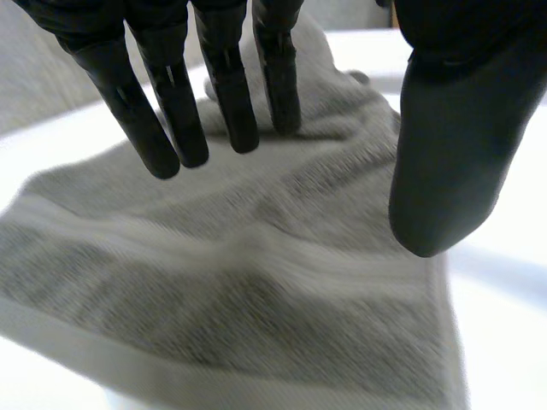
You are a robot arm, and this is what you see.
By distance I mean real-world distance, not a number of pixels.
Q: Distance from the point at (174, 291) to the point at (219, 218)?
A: 6.7 cm.
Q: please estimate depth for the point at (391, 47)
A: 61.3 cm.
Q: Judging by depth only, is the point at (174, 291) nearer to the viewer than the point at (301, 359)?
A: No.
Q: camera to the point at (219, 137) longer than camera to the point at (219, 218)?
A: Yes.
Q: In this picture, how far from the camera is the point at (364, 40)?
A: 70.7 cm.
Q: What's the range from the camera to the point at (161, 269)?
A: 21.5 cm.
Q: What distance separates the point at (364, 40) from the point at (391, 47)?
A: 11.4 cm.
